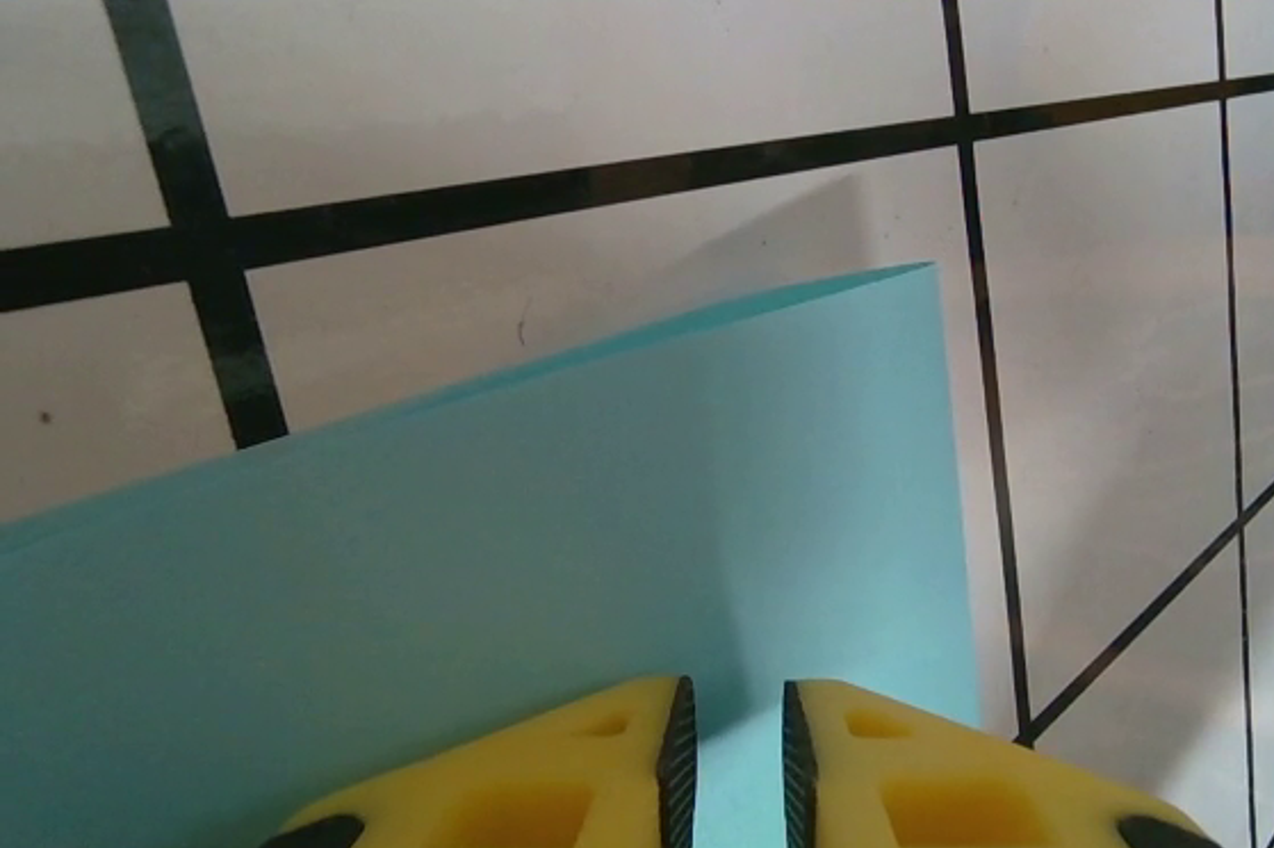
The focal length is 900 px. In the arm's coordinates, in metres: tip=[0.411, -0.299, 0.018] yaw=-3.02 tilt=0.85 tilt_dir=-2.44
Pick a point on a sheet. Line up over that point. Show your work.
Sheet: at (573, 525)
Spot straight below the gripper: (712, 708)
Gap right in the picture ≈ -0.018 m
Gap up in the picture ≈ 0.022 m
Picture right, in the arm's axes = (cos(yaw), sin(yaw)) = (cos(-3.02), sin(-3.02)) = (-0.993, -0.121)
Picture up, in the arm's axes = (-sin(yaw), cos(yaw)) = (0.121, -0.993)
Move = gap right · picture right + gap up · picture up = -0.018 · (-0.993, -0.121) + 0.022 · (0.121, -0.993) = (0.021, -0.020) m
Goal = tip + move = (0.411, -0.299) + (0.021, -0.020) = (0.432, -0.319) m
Distance to move = √(0.021² + (-0.020)²) = 0.029 m
Lined up to begin with (within 0.02 m)? 0.029 ≥ 0.02, so no
